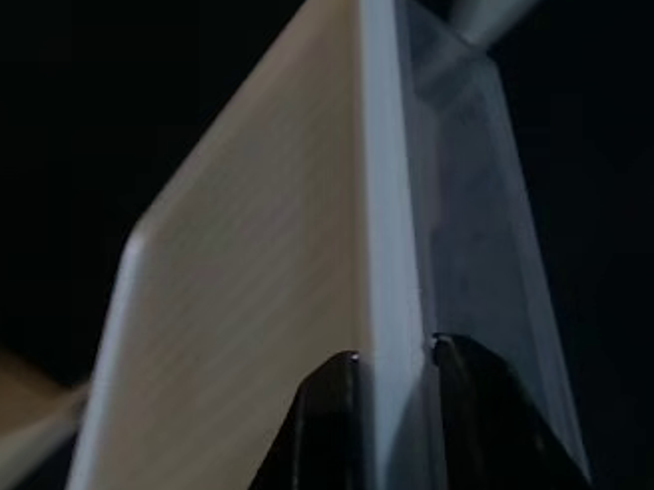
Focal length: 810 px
Is a flat cream-white container visible?
=> yes
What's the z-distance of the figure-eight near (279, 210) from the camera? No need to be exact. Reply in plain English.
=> I can't find the figure-eight in this picture.
What distance is the surface at (140, 447) from the camera at? No need to be exact. Reply in plain English.
=> The camera sees the surface at (140, 447) at a depth of 224 millimetres.
